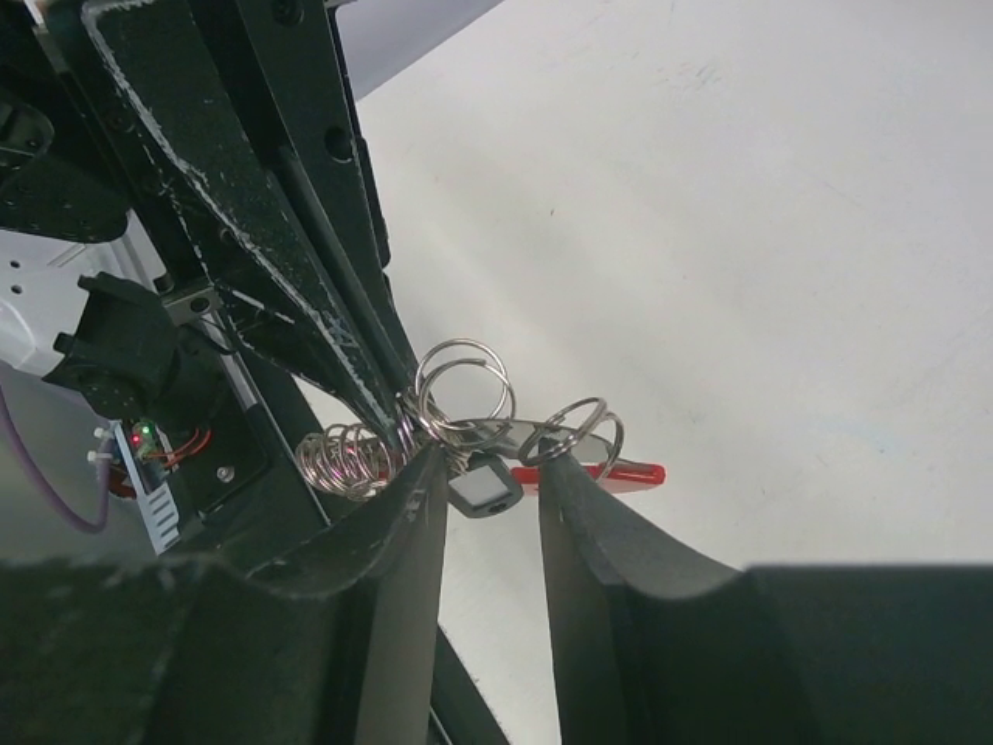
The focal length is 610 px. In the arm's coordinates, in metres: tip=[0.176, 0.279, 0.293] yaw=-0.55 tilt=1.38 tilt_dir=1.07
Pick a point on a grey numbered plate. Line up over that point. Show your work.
Grey numbered plate: at (515, 430)
Spot straight below the gripper: (494, 454)
Offset right in the picture ≈ 0.005 m
Offset up in the picture ≈ 0.008 m
Picture right, in the arm's axes = (cos(yaw), sin(yaw)) = (cos(-0.55), sin(-0.55)) = (0.853, -0.523)
Picture up, in the arm's axes = (-sin(yaw), cos(yaw)) = (0.523, 0.853)
Move = offset right × picture right + offset up × picture up = 0.005 × (0.853, -0.523) + 0.008 × (0.523, 0.853) = (0.008, 0.004) m
New position = tip + move = (0.176, 0.279) + (0.008, 0.004) = (0.184, 0.283) m
Distance to move = √(0.008² + 0.004²) = 0.009 m
Already lined up (within 0.02 m)? 0.009 < 0.02, so yes
